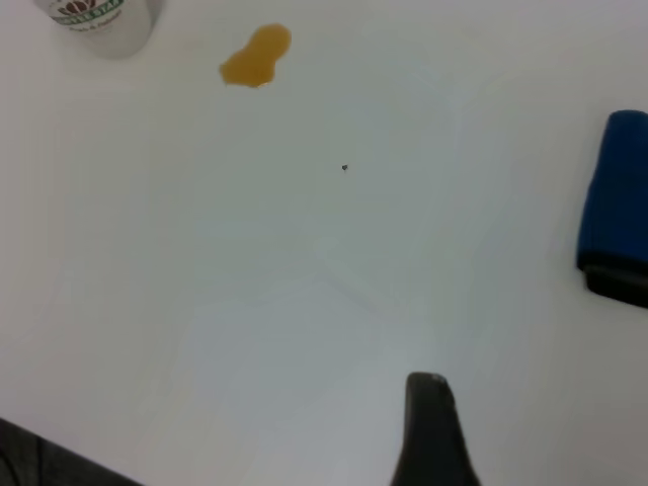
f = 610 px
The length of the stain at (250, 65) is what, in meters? 0.059
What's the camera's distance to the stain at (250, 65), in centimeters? 46.8
